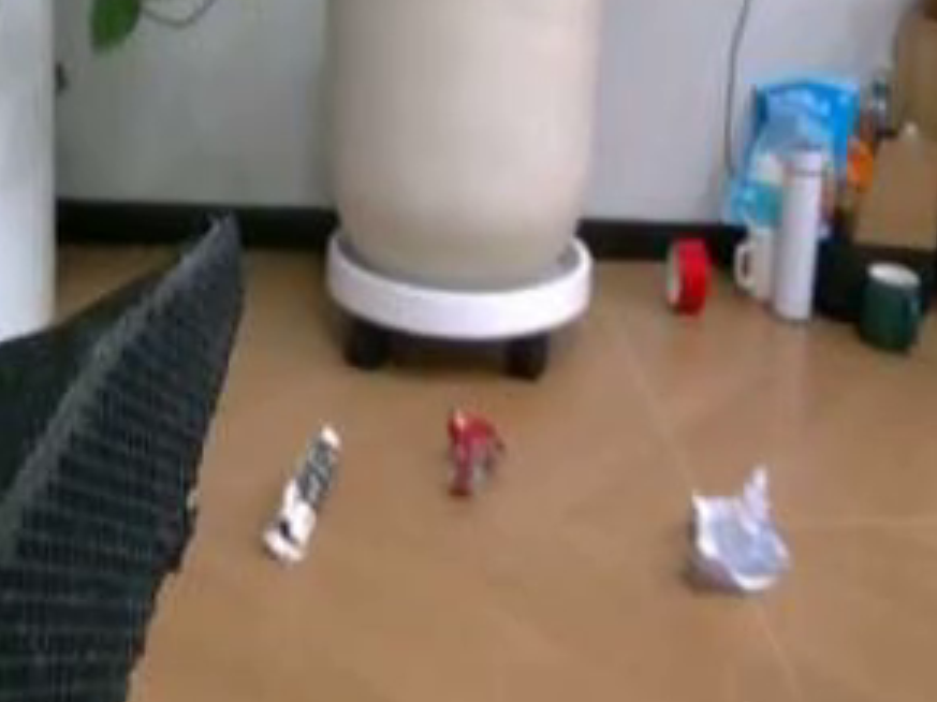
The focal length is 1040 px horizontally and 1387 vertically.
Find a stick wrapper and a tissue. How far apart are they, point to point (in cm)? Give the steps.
Stick wrapper: at (304, 491), depth ~ 111.7 cm
Tissue: at (738, 539), depth ~ 105.6 cm
Offset across the image ~ 46.1 cm
Depth offset = 111.7 - 105.6 = 6.1 cm
Total distance = sqrt(offset across the image**2 + depth offset**2) = sqrt(46.1**2 + 6.1**2) = 46.5 cm
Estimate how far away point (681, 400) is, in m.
1.46
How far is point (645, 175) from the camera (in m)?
1.98
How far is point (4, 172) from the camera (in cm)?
136.2
